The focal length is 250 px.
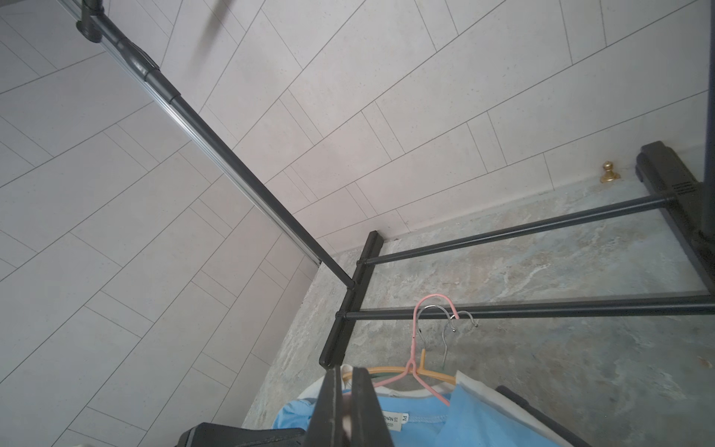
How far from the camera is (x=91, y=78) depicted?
0.63m

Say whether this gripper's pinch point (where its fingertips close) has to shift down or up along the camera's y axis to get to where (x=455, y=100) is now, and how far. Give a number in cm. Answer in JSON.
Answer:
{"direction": "up", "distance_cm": 28.8}

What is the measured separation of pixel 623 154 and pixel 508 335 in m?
0.36

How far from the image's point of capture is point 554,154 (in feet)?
1.54

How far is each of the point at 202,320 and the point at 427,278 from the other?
0.60 m

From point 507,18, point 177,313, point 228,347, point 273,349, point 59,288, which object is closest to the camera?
point 507,18

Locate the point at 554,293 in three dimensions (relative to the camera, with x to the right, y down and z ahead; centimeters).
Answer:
(31.5, 7.9, 37.9)

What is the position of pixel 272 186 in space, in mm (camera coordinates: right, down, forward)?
(-234, -149, 792)

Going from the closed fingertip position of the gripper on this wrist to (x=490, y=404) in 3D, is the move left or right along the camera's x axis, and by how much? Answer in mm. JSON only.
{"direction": "right", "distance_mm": 136}

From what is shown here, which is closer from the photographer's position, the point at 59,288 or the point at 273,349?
the point at 59,288

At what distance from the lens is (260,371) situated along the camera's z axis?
2.481 feet

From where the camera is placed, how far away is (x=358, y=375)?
8.7 cm

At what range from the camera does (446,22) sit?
0.40 meters

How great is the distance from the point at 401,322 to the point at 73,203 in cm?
76.5

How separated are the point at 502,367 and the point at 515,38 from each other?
0.46 m

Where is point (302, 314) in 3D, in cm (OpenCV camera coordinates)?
(-13.9, 23.0, 79.4)

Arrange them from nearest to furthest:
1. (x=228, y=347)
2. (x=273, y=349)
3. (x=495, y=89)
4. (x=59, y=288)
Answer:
(x=495, y=89), (x=59, y=288), (x=228, y=347), (x=273, y=349)

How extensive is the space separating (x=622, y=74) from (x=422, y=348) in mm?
504

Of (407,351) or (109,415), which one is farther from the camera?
(109,415)

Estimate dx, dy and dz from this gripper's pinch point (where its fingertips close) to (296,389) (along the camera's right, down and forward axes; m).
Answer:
(-0.120, 0.286, 0.503)

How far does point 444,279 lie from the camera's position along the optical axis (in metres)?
0.53

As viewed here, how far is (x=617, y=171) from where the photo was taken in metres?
0.44

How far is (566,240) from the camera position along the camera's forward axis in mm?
416

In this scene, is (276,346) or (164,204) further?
(276,346)

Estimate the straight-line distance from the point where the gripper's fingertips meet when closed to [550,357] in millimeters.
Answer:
373

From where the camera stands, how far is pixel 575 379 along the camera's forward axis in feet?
0.99

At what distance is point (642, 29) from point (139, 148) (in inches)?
39.59
